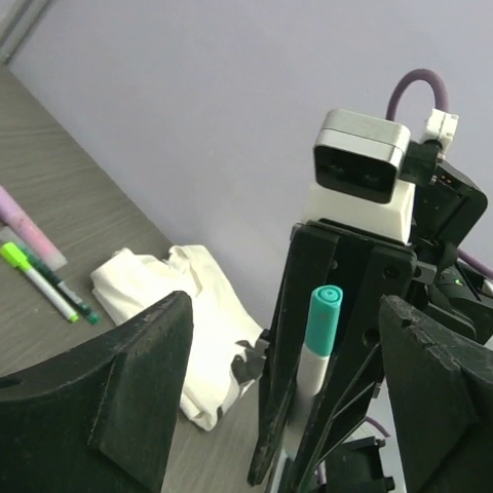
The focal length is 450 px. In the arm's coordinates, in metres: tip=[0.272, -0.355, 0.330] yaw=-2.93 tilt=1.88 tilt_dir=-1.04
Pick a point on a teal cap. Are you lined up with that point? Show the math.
Teal cap: at (323, 317)
Where the gripper would land if it went straight down: below the picture
Gap right in the picture ≈ 0.025 m
Gap up in the picture ≈ 0.019 m
Picture right, in the arm's axes = (cos(yaw), sin(yaw)) = (cos(-2.93), sin(-2.93)) = (-0.978, -0.210)
Picture up, in the arm's axes = (-sin(yaw), cos(yaw)) = (0.210, -0.978)
Move = gap right * picture right + gap up * picture up = 0.025 * (-0.978, -0.210) + 0.019 * (0.210, -0.978) = (-0.020, -0.024) m
Goal = tip + move = (0.272, -0.355) + (-0.020, -0.024) = (0.252, -0.379) m
Distance to move = sqrt((-0.020)^2 + (-0.024)^2) = 0.031 m
Lined up (within 0.02 m)? 0.031 >= 0.02, so no
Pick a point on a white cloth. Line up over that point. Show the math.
White cloth: at (136, 279)
Where the gripper would land if it went straight down: below the picture
Gap right in the picture ≈ -0.008 m
Gap up in the picture ≈ 0.347 m
Picture right, in the arm's axes = (cos(yaw), sin(yaw)) = (cos(-2.93), sin(-2.93)) = (-0.978, -0.210)
Picture up, in the arm's axes = (-sin(yaw), cos(yaw)) = (0.210, -0.978)
Move = gap right * picture right + gap up * picture up = -0.008 * (-0.978, -0.210) + 0.347 * (0.210, -0.978) = (0.081, -0.338) m
Goal = tip + move = (0.272, -0.355) + (0.081, -0.338) = (0.353, -0.693) m
Distance to move = sqrt(0.081^2 + (-0.338)^2) = 0.348 m
Lined up before the move (within 0.02 m)? 0.348 >= 0.02, so no
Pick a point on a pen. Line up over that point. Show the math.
Pen: at (8, 251)
Where the gripper would land if it went straight down: below the picture
Gap right in the picture ≈ -0.129 m
Gap up in the picture ≈ 0.284 m
Picture right, in the arm's axes = (cos(yaw), sin(yaw)) = (cos(-2.93), sin(-2.93)) = (-0.978, -0.210)
Picture up, in the arm's axes = (-sin(yaw), cos(yaw)) = (0.210, -0.978)
Move = gap right * picture right + gap up * picture up = -0.129 * (-0.978, -0.210) + 0.284 * (0.210, -0.978) = (0.186, -0.251) m
Goal = tip + move = (0.272, -0.355) + (0.186, -0.251) = (0.458, -0.606) m
Distance to move = sqrt(0.186^2 + (-0.251)^2) = 0.312 m
Lined up before the move (within 0.02 m)? 0.312 >= 0.02, so no
